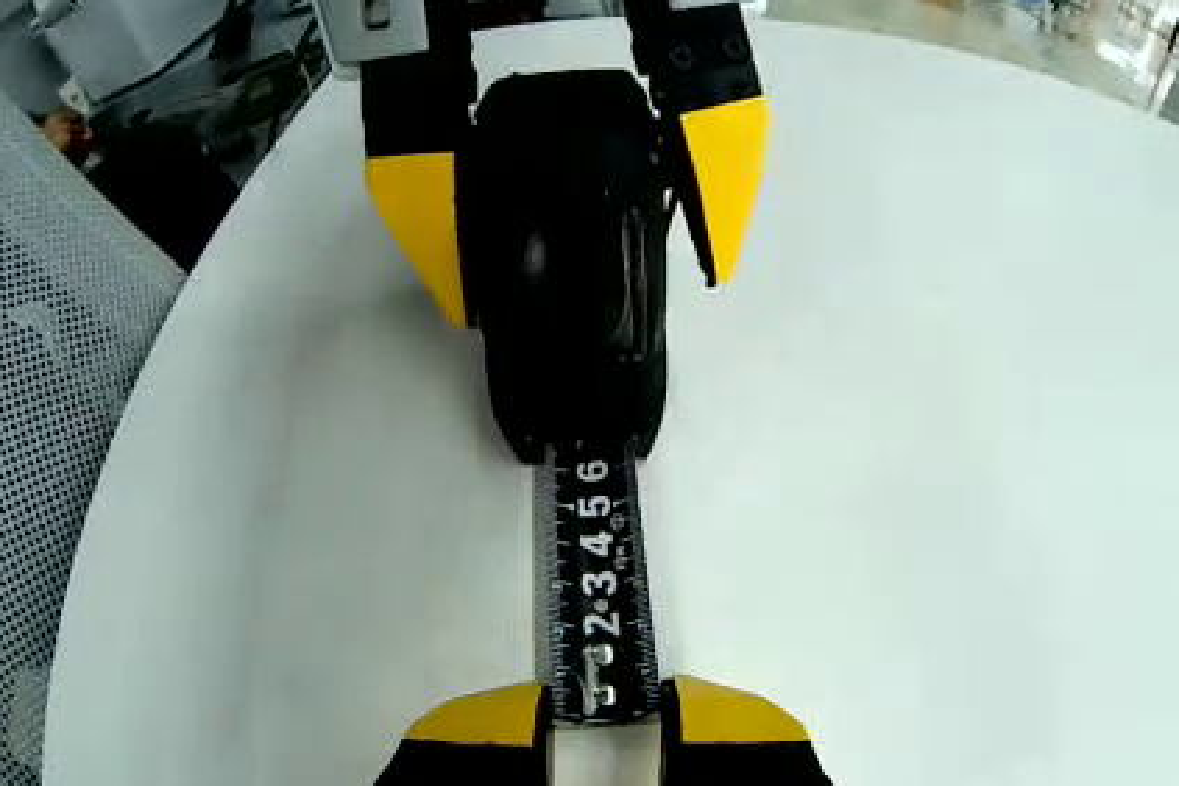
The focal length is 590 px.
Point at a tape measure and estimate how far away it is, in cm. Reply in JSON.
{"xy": [597, 595], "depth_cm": 12.9}
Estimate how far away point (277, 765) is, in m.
0.110
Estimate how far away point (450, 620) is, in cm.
13.5
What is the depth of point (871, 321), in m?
0.184
